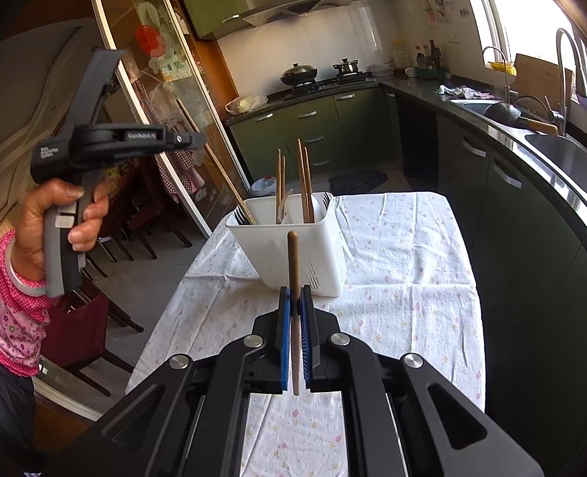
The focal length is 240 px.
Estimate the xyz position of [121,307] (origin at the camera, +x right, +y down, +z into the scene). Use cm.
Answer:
(-156.5, 63.2, 166.3)

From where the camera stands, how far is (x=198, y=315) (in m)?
0.417

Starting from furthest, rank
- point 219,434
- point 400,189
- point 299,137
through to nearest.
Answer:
point 299,137, point 400,189, point 219,434

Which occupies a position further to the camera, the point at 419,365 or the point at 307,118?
the point at 307,118

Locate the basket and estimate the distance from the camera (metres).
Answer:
(305, 254), 0.302 metres

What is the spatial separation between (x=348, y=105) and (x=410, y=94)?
72.0cm

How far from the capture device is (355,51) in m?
1.640

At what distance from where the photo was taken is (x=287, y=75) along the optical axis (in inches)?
63.04

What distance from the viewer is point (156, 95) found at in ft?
3.226

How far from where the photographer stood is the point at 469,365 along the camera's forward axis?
0.207 metres

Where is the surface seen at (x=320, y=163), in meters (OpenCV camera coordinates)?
(0.233, -0.650, 1.958)

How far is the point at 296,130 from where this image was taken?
1761 mm

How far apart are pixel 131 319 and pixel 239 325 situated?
69.07 inches

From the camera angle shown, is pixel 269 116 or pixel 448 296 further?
pixel 269 116

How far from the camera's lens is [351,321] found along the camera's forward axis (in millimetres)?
325

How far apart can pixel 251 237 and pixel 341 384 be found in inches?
10.28

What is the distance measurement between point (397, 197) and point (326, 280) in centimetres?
29.5

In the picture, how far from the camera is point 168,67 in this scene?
106.2 centimetres
